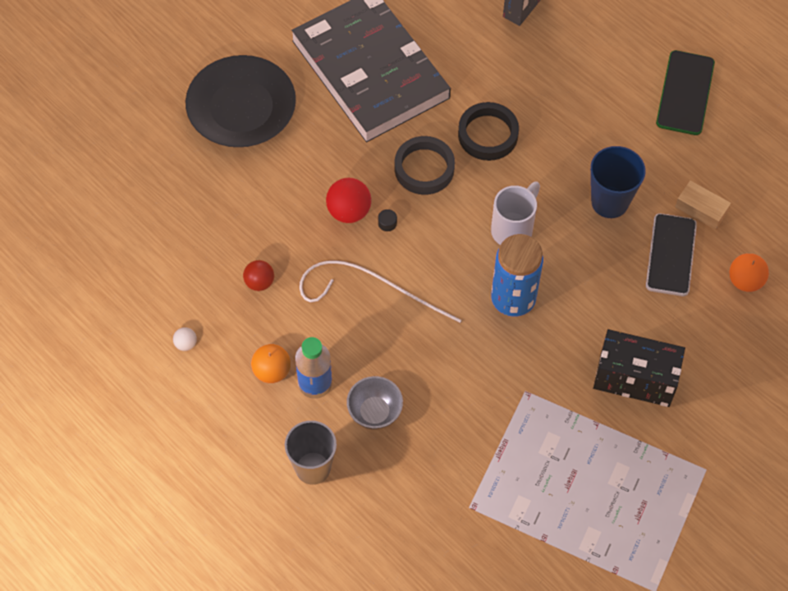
- Quick sanity check: the surface at (257, 274) more than 500 centimetres out from the camera?
= no
- Looking at this photo, what's the depth of the cup at (311, 451), in centimeters?
= 243
- Could you estimate how far the box at (639, 368) is from the camera, in centimeters?
= 243
- Looking at this photo, what's the depth of the surface at (670, 462), in centimeters?
= 244
